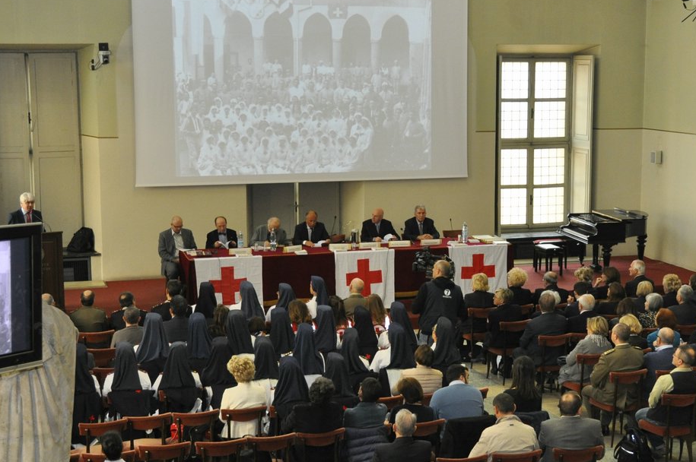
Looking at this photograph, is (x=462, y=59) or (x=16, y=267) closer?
(x=16, y=267)

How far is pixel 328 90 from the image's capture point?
1639 cm

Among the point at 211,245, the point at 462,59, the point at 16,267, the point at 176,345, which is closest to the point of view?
the point at 16,267

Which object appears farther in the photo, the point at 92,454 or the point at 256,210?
the point at 256,210

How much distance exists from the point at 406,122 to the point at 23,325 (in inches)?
510

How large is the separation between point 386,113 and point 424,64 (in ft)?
3.14

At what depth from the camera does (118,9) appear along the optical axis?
51.3 ft

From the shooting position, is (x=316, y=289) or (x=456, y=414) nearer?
(x=456, y=414)

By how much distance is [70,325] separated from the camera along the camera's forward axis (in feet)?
14.9

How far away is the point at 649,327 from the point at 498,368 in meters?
1.72

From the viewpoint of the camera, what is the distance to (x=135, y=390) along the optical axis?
867 centimetres

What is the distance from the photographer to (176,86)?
15.8 metres

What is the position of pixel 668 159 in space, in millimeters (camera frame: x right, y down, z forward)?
(5123, -1140, 17250)

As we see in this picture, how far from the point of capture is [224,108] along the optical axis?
1603 cm

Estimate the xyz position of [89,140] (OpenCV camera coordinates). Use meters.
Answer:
(-3.81, -1.33, 16.32)

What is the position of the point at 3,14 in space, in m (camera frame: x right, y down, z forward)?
(-4.72, -2.96, 15.32)

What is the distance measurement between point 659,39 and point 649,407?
33.1 ft

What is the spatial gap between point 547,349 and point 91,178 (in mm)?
8519

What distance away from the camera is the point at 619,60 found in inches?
698

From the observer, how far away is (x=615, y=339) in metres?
9.22

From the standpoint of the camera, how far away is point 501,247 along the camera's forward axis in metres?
14.1

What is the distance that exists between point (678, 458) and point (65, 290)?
388 inches

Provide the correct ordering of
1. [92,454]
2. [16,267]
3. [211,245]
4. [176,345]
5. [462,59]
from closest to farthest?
[16,267] → [92,454] → [176,345] → [211,245] → [462,59]
